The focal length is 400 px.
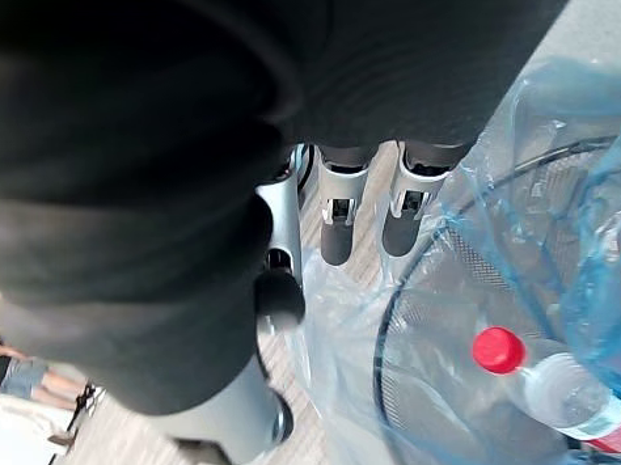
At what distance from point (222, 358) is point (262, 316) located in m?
0.022

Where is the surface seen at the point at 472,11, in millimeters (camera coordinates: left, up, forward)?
(-25, 33, 65)

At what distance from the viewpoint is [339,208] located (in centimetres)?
17.1

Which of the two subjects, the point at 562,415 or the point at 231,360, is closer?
the point at 231,360

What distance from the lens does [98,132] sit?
5.0cm

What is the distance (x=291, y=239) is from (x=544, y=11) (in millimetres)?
86

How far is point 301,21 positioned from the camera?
5.9cm

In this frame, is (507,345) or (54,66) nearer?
(54,66)

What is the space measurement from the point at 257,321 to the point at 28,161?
2.03 inches

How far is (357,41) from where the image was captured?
66 mm

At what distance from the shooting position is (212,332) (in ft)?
0.229

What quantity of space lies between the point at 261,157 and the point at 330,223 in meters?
0.108

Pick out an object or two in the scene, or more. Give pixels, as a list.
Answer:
- black wire-mesh bin [427, 380]

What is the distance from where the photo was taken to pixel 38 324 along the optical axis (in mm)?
56

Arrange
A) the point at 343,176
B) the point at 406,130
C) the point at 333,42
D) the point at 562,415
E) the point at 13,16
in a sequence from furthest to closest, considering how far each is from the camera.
the point at 562,415
the point at 343,176
the point at 406,130
the point at 333,42
the point at 13,16

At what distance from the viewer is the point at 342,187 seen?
149 millimetres

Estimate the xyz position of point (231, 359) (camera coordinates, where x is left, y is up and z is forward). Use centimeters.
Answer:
(1.5, -2.4, 7.4)

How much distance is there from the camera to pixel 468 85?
0.286 feet
